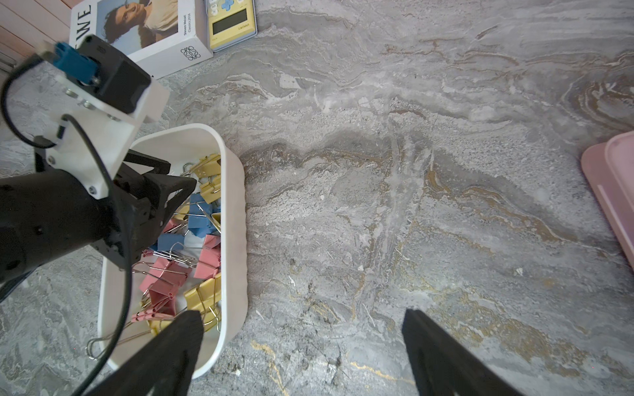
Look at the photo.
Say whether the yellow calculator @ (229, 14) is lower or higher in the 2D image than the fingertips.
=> In the 2D image, the yellow calculator @ (229, 14) appears higher than the fingertips.
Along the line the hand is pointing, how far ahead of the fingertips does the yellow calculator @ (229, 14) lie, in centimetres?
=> 36.5 centimetres ahead.
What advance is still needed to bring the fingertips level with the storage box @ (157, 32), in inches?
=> I'd say 13.9 inches.
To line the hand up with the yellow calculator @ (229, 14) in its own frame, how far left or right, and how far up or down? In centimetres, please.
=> The alignment correction needed for the yellow calculator @ (229, 14) in the gripper frame is 11.9 centimetres left and 17.0 centimetres up.
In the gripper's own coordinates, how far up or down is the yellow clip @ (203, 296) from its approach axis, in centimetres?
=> The TCP, moving up or down in the gripper frame to center on the yellow clip @ (203, 296), needs to go 13.0 centimetres down.
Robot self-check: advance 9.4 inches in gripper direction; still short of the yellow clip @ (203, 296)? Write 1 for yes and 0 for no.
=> 0
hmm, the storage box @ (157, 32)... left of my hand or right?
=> Left, as far as I can tell.
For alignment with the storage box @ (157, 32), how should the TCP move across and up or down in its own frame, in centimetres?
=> To center the storage box @ (157, 32) on the tool axis, the gripper moves 23.4 centimetres left and 14.7 centimetres up.
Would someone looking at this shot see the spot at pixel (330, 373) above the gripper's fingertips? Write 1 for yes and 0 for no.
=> 0.
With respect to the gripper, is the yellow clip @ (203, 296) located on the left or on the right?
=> Left, no doubt.
